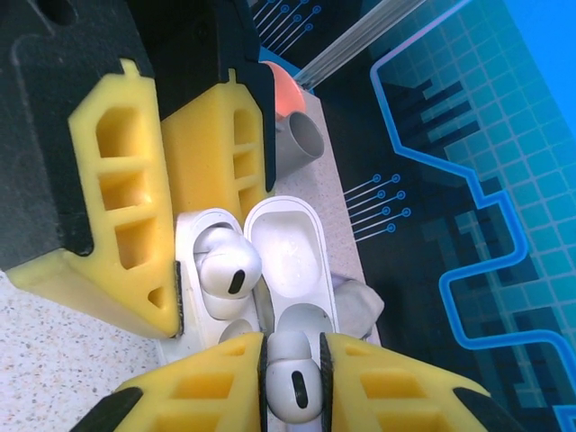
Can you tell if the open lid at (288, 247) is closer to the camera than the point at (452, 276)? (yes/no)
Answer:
yes
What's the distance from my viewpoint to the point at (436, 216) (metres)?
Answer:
roughly 0.645 m
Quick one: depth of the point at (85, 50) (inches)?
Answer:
roughly 2.4 in
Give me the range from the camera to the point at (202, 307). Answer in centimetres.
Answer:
roughly 8.6 cm
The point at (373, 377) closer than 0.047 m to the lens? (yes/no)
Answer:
no
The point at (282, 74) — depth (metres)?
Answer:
roughly 0.631 m
